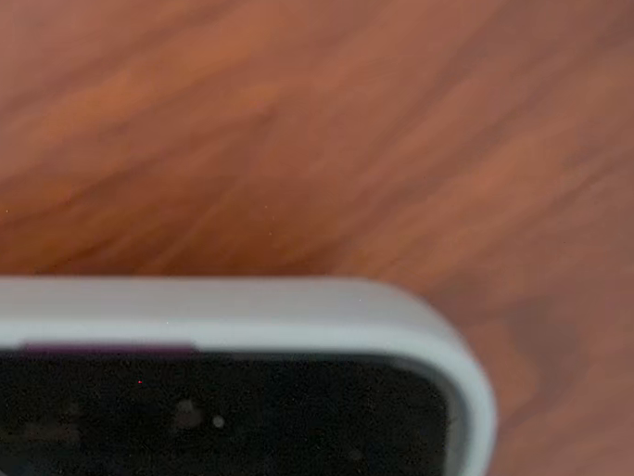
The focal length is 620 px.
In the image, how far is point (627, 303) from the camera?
9.1 cm

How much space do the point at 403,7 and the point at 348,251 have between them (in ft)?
0.084

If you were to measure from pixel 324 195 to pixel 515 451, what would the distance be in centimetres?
4.5

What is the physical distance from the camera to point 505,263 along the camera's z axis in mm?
85

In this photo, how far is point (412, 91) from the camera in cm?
7.6

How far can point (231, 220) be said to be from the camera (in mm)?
77

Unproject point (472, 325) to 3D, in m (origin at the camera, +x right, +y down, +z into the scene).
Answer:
(0.018, 0.011, 0.088)

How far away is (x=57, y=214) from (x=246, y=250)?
0.078ft

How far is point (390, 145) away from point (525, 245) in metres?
0.020

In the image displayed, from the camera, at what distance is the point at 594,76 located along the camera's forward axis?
79 millimetres

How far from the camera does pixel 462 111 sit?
0.078 metres

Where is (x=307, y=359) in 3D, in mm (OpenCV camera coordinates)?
(-1, 11, 62)

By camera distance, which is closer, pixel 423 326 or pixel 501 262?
pixel 423 326

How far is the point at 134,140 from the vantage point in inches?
2.79

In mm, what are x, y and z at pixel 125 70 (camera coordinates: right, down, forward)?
(-21, -18, 68)

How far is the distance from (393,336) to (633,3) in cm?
4.1

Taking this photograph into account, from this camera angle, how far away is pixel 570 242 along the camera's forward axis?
8.6 centimetres

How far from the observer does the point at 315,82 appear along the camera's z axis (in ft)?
0.240

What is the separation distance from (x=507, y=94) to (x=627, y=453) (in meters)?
0.052
